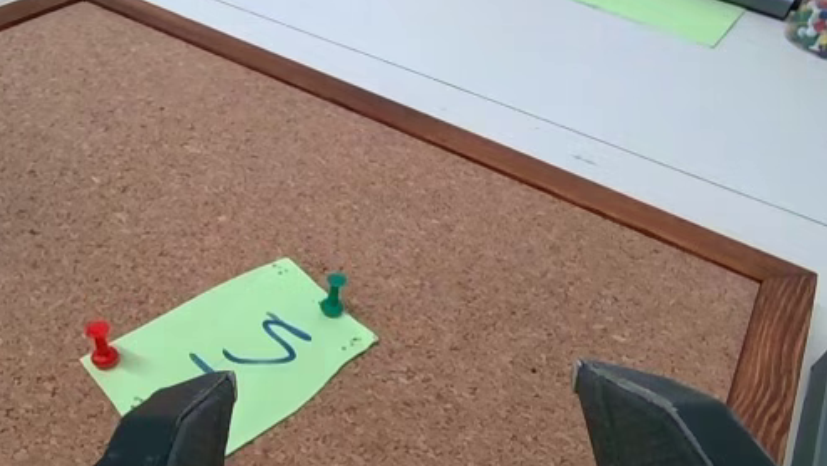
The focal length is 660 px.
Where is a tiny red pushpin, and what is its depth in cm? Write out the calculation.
Pixel: (99, 344)
Opposite edges: (93, 320), (109, 368)
Span in pixels = sqrt((109 - 93)**2 + (368 - 320)**2) = 51 px
Real span ~ 1.5 cm
Distance = focal length * real span / span in pixels = 660 * 1.5 / 51 = 19.4 cm
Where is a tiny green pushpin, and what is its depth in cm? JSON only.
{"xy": [333, 292], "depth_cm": 21.0}
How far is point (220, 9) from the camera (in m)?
0.386
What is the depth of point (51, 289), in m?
0.210
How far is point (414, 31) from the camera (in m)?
0.393
